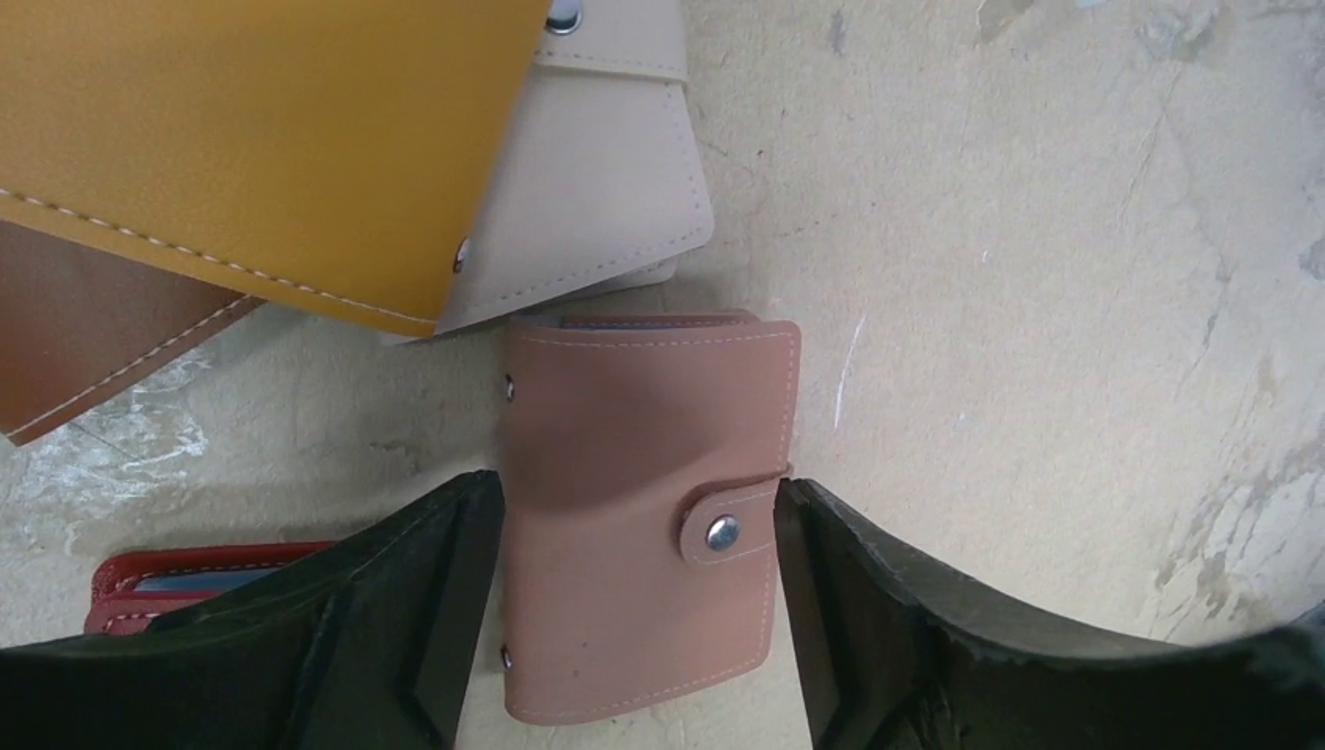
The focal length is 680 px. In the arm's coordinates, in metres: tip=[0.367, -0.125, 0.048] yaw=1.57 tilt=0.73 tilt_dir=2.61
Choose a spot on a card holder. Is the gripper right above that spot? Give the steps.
Card holder: pixel (650, 410)
Spot straight below the gripper: (618, 471)
Gap right in the image ≈ 0.007 m
Gap up in the image ≈ 0.014 m
Image right, in the arm's axes = (cos(yaw), sin(yaw)) = (cos(1.57), sin(1.57)) = (0.001, 1.000)
Image up, in the arm's axes = (-sin(yaw), cos(yaw)) = (-1.000, 0.001)
Move = gap right × image right + gap up × image up = 0.007 × (0.001, 1.000) + 0.014 × (-1.000, 0.001) = (-0.014, 0.007) m
Target = tip + move = (0.367, -0.125) + (-0.014, 0.007) = (0.353, -0.118) m
Distance to move = √((-0.014)² + 0.007²) = 0.016 m
Lined up (within 0.02 m)? 0.016 < 0.02, so yes
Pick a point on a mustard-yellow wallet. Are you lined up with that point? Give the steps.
Mustard-yellow wallet: pixel (250, 141)
Spot straight below the gripper: (618, 471)
Gap right in the image ≈ -0.064 m
Gap up in the image ≈ 0.067 m
Image right, in the arm's axes = (cos(yaw), sin(yaw)) = (cos(1.57), sin(1.57)) = (0.001, 1.000)
Image up, in the arm's axes = (-sin(yaw), cos(yaw)) = (-1.000, 0.001)
Move = gap right × image right + gap up × image up = -0.064 × (0.001, 1.000) + 0.067 × (-1.000, 0.001) = (-0.067, -0.064) m
Target = tip + move = (0.367, -0.125) + (-0.067, -0.064) = (0.300, -0.189) m
Distance to move = √((-0.067)² + (-0.064)²) = 0.093 m
Lined up (within 0.02 m)? 0.093 ≥ 0.02, so no
